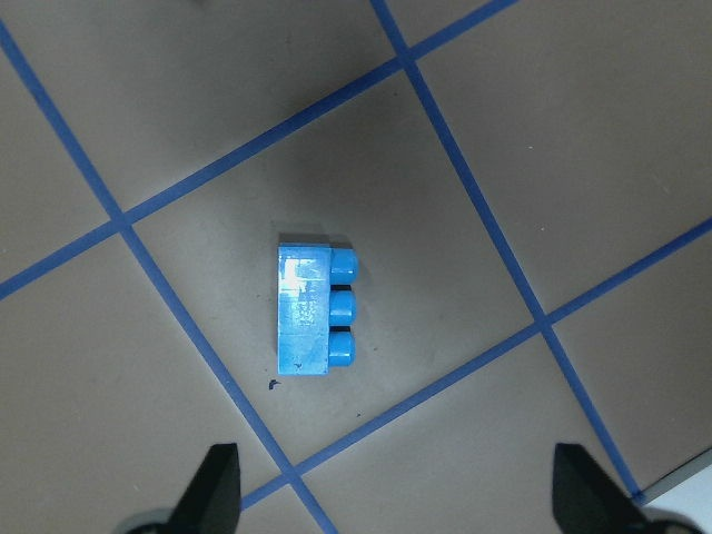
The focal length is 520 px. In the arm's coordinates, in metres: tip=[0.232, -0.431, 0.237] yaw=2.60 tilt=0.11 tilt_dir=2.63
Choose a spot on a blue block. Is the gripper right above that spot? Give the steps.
Blue block: pixel (313, 308)
Going straight down, the gripper lands at: (345, 315)
Gap right in the image ≈ -0.024 m
Gap up in the image ≈ 0.007 m
Image right, in the arm's axes = (cos(yaw), sin(yaw)) = (cos(2.60), sin(2.60)) = (-0.857, 0.516)
Image up, in the arm's axes = (-sin(yaw), cos(yaw)) = (-0.516, -0.857)
Move = gap right × image right + gap up × image up = -0.024 × (-0.857, 0.516) + 0.007 × (-0.516, -0.857) = (0.017, -0.018) m
New position = tip + move = (0.232, -0.431) + (0.017, -0.018) = (0.249, -0.449) m
Length of the move = √(0.017² + (-0.018)²) = 0.025 m
Lined up (within 0.02 m)? 0.025 ≥ 0.02, so no
